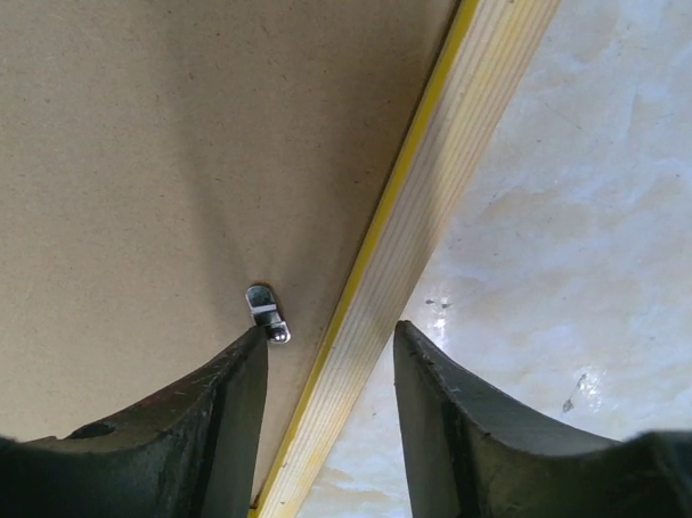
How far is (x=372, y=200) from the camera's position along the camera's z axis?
13.3 centimetres

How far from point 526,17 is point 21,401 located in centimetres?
20.7

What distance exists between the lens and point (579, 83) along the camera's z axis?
0.386 ft

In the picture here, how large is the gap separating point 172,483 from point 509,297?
120 mm

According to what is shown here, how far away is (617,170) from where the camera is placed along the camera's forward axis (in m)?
0.13

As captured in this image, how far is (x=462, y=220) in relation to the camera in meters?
0.14

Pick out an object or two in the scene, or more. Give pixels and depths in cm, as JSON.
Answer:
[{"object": "small metal clip", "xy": [266, 312], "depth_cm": 15.4}]

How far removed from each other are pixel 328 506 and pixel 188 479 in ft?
0.60

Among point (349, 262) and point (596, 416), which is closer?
point (349, 262)

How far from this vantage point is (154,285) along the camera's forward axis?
0.490 feet

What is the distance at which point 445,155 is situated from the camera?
0.399 ft

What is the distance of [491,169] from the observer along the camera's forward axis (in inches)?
5.13

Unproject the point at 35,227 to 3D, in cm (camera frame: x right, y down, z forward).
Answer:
(-8.7, -0.9, 13.7)

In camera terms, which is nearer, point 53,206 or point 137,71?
point 137,71

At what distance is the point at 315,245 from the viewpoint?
14.1 cm

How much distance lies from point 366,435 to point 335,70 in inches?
5.68

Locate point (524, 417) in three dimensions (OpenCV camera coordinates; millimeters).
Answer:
(29, 25, 79)
